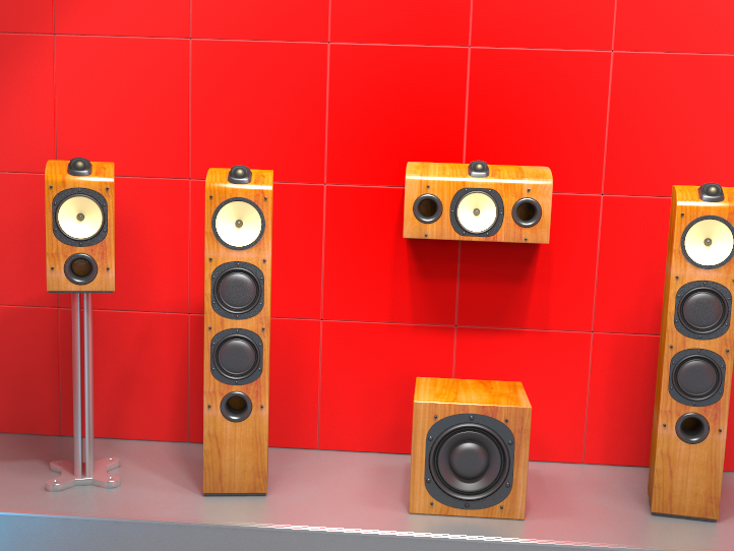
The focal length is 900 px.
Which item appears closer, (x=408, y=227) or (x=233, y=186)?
(x=233, y=186)

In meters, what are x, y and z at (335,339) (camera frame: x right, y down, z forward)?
(-0.12, 0.24, 3.36)

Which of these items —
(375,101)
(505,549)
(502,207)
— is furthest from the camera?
(375,101)

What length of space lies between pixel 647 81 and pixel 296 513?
190 centimetres

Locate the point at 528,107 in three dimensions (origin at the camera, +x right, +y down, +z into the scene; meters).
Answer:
(0.57, -0.60, 3.22)

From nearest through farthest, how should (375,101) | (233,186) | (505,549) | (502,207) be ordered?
1. (505,549)
2. (233,186)
3. (502,207)
4. (375,101)

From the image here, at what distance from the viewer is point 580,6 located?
317 centimetres

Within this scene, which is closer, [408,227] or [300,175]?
[408,227]

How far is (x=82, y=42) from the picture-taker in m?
3.32

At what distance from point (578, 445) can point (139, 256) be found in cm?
178

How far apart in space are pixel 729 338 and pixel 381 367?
1.24 metres

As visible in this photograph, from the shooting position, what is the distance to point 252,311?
2817mm

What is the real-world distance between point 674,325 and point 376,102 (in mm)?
1299

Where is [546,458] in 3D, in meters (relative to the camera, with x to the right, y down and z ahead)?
(0.67, 0.69, 3.34)

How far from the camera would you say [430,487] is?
2.76 meters

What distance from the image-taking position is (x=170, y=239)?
3.37 meters

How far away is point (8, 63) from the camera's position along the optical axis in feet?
11.0

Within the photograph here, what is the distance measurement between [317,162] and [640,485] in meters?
1.62

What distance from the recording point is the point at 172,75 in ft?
10.9

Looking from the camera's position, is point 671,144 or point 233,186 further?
point 671,144

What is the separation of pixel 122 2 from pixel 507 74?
4.60ft

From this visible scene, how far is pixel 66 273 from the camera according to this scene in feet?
9.27

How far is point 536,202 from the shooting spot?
3016 millimetres
